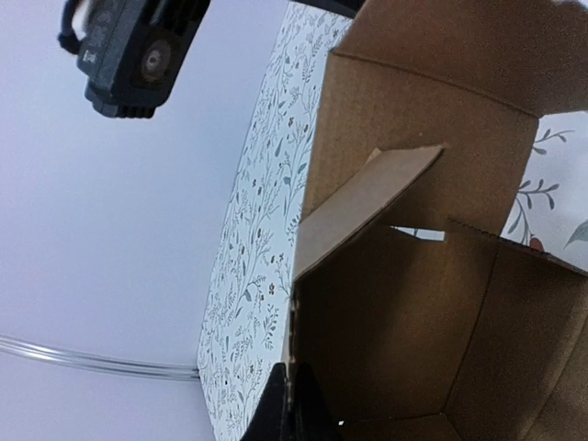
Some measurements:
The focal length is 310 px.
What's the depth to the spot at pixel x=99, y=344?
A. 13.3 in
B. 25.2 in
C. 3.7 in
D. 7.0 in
B
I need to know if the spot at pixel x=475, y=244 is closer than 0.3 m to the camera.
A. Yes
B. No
A
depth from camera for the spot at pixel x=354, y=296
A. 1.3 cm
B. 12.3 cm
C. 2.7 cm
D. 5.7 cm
B
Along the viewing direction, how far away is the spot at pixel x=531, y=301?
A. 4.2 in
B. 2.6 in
A
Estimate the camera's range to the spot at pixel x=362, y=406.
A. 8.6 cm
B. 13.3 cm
B
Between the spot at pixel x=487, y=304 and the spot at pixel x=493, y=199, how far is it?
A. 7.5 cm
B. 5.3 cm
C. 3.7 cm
B
